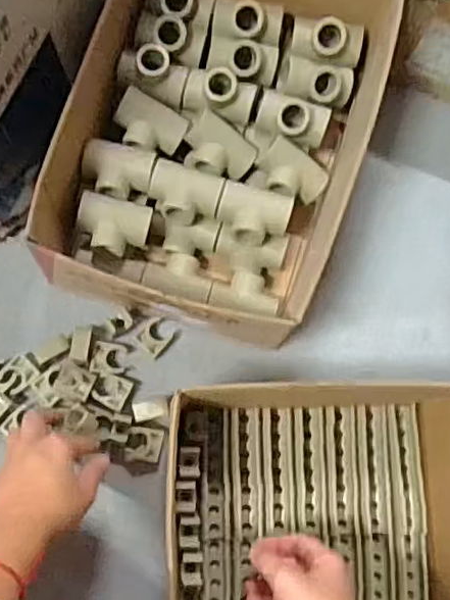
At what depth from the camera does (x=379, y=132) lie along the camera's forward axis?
643mm

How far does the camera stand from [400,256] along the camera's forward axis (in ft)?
2.046

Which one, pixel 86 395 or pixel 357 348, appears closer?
pixel 86 395

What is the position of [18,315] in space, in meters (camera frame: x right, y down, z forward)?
(-0.192, 0.015, 0.584)

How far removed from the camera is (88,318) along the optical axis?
23.19 inches

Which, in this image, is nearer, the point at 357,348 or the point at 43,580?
the point at 43,580

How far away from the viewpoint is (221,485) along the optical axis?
0.528m

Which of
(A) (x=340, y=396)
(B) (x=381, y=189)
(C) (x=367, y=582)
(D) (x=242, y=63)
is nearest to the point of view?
(A) (x=340, y=396)

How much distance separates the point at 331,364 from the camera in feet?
1.938

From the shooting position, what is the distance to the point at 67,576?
531mm

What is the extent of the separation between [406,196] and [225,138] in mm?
190

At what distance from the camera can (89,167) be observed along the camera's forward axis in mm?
551

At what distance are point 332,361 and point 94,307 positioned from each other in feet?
0.740

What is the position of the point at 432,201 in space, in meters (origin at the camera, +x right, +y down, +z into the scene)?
(0.198, -0.092, 0.639)

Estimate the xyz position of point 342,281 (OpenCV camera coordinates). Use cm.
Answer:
(11.0, -1.6, 61.4)

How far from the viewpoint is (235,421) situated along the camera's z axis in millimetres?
532

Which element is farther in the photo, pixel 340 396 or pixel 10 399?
pixel 10 399

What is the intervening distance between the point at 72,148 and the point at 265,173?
0.166 m

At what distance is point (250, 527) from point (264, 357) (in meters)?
0.152

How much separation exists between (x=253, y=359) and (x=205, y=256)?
0.344 feet

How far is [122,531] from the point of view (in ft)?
1.778

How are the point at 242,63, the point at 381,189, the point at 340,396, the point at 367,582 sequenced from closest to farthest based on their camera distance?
1. the point at 340,396
2. the point at 367,582
3. the point at 242,63
4. the point at 381,189

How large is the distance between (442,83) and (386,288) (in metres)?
0.195
